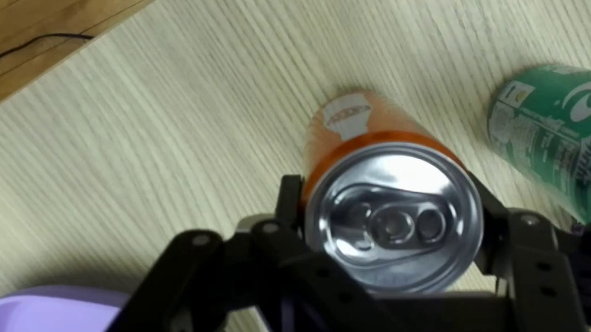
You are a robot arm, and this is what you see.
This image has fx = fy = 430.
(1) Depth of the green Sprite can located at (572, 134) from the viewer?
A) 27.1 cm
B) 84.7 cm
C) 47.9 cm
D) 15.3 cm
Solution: D
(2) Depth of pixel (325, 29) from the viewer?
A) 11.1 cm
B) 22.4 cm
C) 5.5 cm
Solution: B
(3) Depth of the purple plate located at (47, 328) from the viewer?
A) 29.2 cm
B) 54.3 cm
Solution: A
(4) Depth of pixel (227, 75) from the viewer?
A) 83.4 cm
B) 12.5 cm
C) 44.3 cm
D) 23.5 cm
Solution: D
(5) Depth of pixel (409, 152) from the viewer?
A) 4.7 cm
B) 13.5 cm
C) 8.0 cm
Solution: B
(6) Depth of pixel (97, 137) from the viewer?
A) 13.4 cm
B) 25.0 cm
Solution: B
